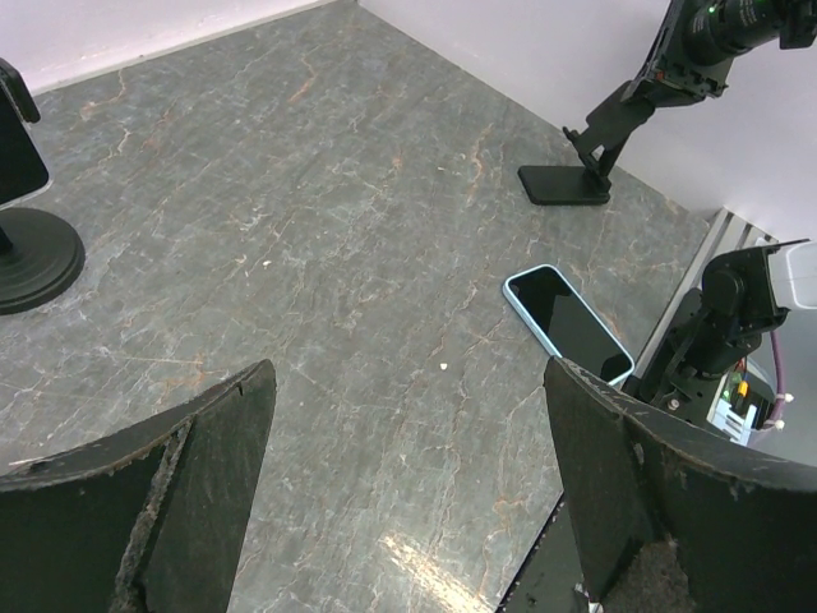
Prompt: Give me the side offset to the phone near (571, 332), measured from the fingertips. Round it.
Response: right: 16 centimeters

Prompt: What forward advance puts the fingertips level with the round-based holder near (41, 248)? Round it.
Response: 24 centimeters

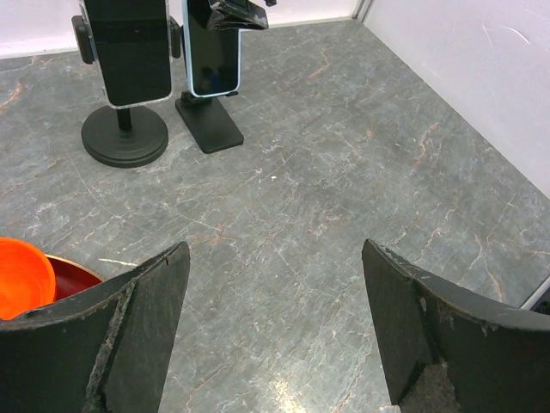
Prompt: Give me the side offset to the phone near (129, 29), measured from the fingertips. Round it.
Response: left: 14 centimeters

Prompt: What forward advance puts the fingertips level with the round-based holder near (117, 141)? Round it.
Response: 28 centimeters

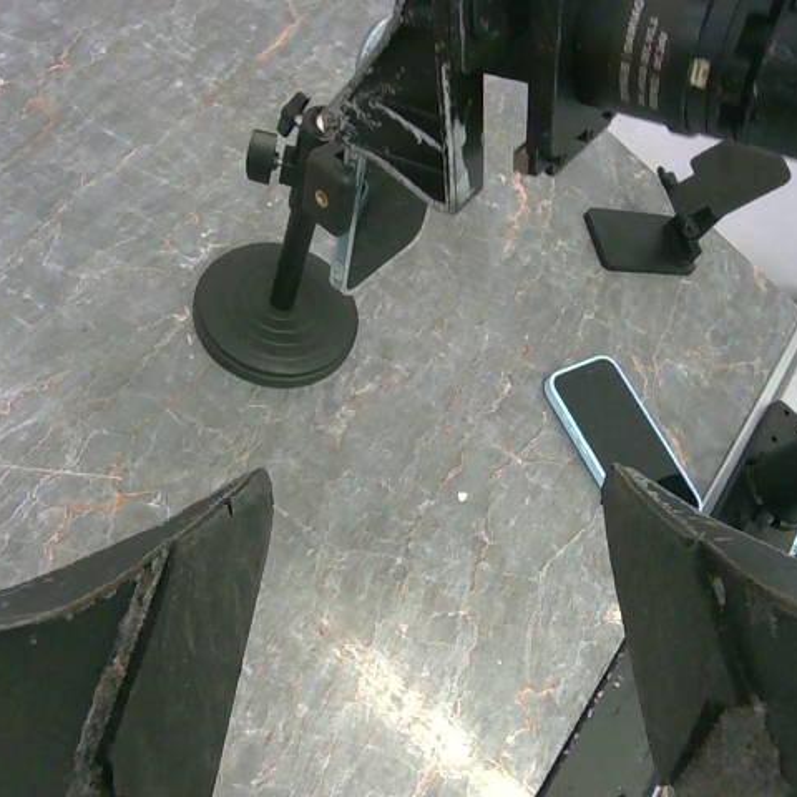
Prompt: Give me the side offset to the round-based holder near (274, 347), measured from the fingertips. Round it.
Response: left: 11 centimeters

Prompt: What forward advance puts the fingertips level with the round-based holder near (274, 347)? Round it.
Response: 22 centimeters

